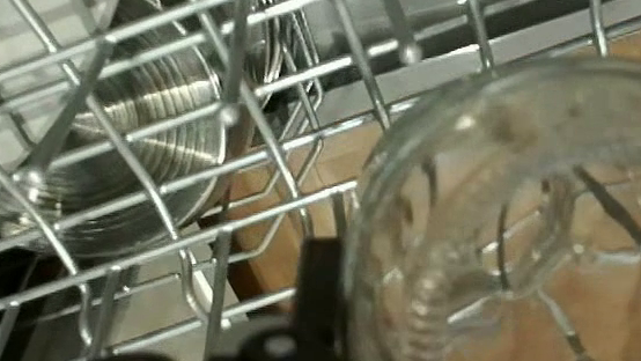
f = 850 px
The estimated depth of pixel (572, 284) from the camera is 5.7 inches.
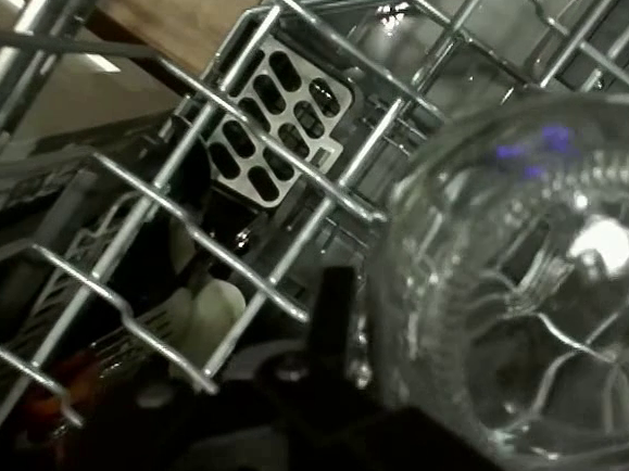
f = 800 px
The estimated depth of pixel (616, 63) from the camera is 10.6 inches.
